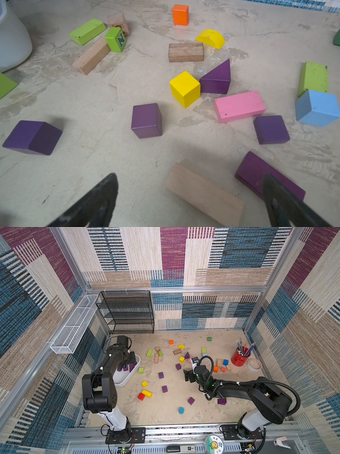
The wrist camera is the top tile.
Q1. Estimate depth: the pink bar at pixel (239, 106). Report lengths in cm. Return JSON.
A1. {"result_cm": 19.2}

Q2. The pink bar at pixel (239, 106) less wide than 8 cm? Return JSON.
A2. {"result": true}

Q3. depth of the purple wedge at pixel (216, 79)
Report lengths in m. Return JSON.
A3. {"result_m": 0.196}

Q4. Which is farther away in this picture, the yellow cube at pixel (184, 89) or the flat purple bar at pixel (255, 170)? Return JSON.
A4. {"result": "yellow cube"}

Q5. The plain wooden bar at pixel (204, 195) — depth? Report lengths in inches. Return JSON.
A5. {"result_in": 5.6}

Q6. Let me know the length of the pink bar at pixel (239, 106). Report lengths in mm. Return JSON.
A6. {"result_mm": 64}

